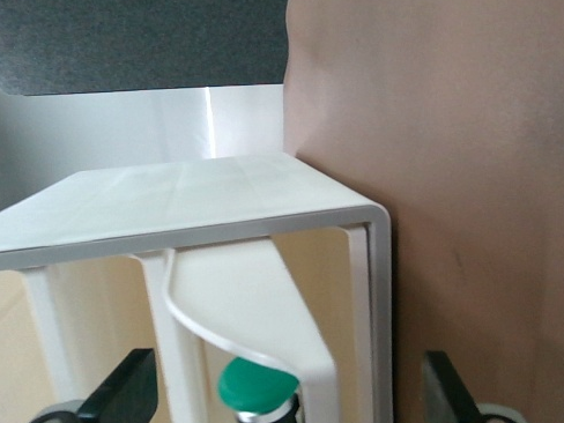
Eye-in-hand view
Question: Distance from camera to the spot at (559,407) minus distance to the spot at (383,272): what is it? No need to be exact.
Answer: -15 cm

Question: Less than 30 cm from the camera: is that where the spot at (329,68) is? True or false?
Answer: false

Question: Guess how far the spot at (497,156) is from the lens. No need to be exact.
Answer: 18 cm

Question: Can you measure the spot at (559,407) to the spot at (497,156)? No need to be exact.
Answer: 10 cm

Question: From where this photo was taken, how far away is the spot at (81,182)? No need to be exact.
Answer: 50 cm

